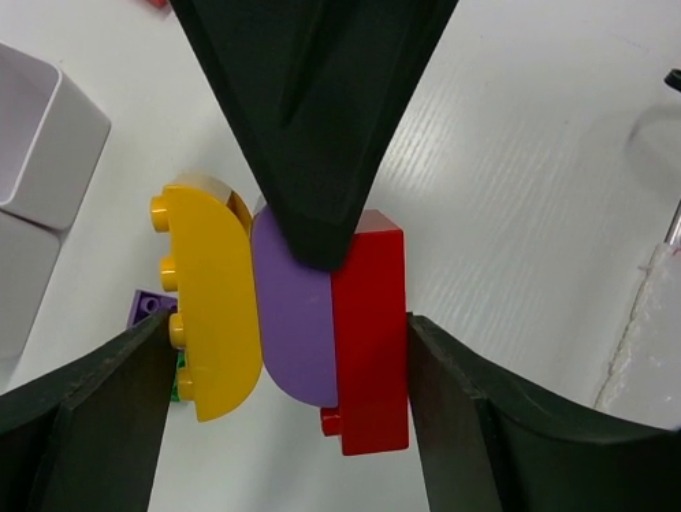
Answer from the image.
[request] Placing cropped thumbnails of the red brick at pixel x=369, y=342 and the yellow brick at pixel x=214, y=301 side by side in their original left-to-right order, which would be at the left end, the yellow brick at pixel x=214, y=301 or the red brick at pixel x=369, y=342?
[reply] The yellow brick.
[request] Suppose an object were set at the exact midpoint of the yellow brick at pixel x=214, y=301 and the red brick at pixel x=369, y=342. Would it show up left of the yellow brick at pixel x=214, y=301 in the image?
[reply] No.
